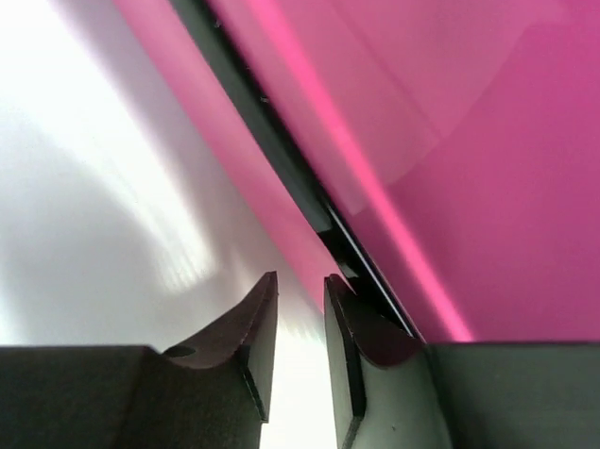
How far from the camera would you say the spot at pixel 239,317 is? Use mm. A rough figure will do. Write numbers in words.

ninety-eight millimetres

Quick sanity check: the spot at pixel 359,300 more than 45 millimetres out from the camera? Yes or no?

yes

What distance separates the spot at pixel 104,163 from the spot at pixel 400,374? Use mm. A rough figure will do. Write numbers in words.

two hundred three millimetres

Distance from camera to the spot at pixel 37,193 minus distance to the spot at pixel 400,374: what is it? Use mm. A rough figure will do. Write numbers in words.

one hundred forty-five millimetres

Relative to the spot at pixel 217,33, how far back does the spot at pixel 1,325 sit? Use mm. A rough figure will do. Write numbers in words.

fifty-five millimetres

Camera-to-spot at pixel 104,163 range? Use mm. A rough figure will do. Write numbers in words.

two hundred one millimetres

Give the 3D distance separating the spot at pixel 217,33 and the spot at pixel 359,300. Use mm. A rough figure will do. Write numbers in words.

ninety-five millimetres

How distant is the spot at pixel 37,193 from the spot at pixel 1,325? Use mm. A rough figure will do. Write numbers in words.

sixty-five millimetres

